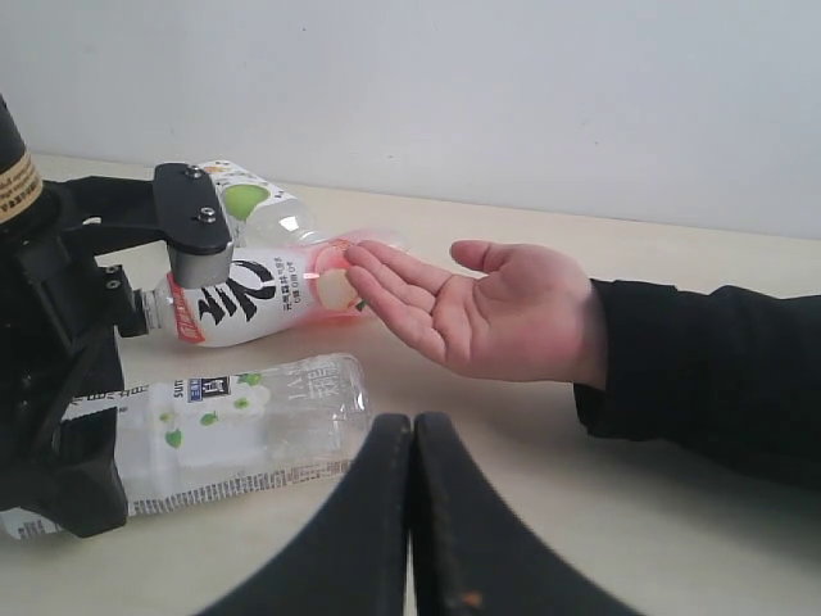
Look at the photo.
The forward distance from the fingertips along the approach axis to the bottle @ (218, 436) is 171 millimetres.
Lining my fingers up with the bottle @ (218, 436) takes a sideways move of 94 millimetres to the left.
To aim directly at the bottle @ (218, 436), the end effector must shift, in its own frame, down.
